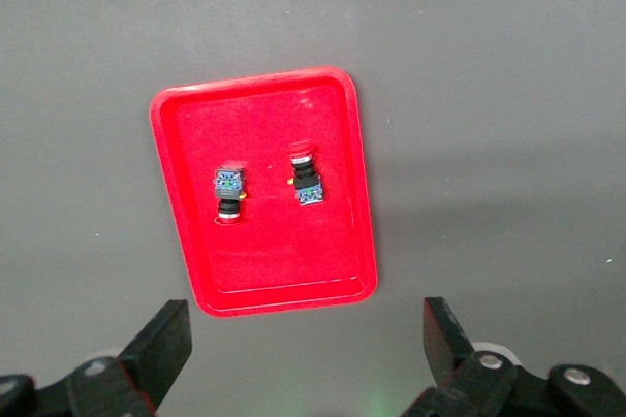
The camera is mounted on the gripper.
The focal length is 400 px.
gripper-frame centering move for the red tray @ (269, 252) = 8.5 cm left, 9.0 cm down.
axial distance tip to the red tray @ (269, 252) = 41.8 cm.
